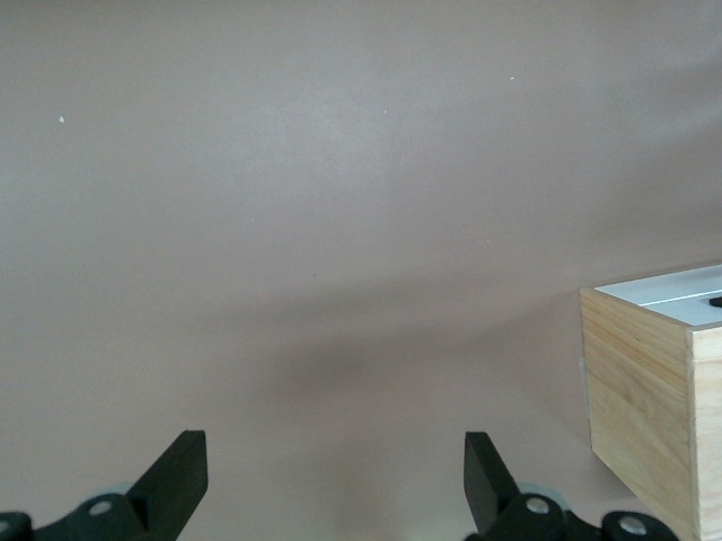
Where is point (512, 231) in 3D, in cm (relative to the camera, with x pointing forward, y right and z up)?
(58.9, 20.0, 5.9)

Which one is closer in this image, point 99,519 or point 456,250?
point 99,519

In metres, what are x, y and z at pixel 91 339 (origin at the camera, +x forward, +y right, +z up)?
(0.592, -0.372, -0.088)

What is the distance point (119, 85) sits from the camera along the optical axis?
53.4 centimetres

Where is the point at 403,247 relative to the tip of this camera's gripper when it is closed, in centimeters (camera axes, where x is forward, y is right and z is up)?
(42.2, 6.2, 10.0)

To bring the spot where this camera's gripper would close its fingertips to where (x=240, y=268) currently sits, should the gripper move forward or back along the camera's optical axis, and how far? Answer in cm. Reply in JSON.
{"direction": "forward", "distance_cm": 41.8}

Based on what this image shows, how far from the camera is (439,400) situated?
0.63 metres

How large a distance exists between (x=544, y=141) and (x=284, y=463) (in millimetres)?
576

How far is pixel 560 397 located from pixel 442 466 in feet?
0.66

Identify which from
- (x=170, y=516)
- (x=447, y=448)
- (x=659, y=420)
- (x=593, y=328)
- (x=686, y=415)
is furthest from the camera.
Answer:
(x=447, y=448)

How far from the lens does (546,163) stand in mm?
574

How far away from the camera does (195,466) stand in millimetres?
143

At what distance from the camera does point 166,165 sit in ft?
1.82

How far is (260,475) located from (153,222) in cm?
38.9

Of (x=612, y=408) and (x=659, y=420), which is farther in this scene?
(x=612, y=408)

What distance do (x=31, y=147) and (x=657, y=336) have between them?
0.78 meters

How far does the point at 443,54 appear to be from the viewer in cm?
54.3

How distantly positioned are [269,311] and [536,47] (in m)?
0.48

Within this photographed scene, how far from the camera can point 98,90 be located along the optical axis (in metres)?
0.53

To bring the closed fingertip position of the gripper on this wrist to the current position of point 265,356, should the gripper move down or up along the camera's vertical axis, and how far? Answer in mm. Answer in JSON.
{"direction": "down", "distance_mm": 51}

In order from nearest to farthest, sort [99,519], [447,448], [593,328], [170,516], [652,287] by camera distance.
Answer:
1. [99,519]
2. [170,516]
3. [652,287]
4. [593,328]
5. [447,448]

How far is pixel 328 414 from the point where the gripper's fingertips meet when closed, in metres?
0.48

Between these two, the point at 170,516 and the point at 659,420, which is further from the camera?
the point at 659,420

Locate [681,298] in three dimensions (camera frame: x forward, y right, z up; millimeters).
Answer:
(504, 369, -26)

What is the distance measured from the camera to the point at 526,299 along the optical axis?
1.994ft

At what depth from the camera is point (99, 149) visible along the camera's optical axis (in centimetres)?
54.7

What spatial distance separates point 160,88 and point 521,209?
0.49 meters
